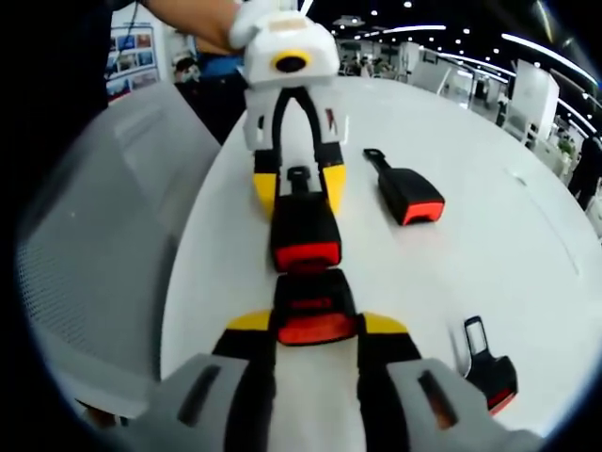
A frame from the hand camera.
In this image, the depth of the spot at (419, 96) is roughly 0.733 metres.
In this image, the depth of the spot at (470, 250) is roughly 0.152 metres.
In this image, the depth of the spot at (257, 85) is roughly 0.136 metres.
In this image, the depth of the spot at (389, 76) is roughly 3.763 metres.
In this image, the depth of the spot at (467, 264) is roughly 0.142 metres.
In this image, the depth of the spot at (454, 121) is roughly 0.460 metres.
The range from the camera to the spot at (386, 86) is 0.888 metres.
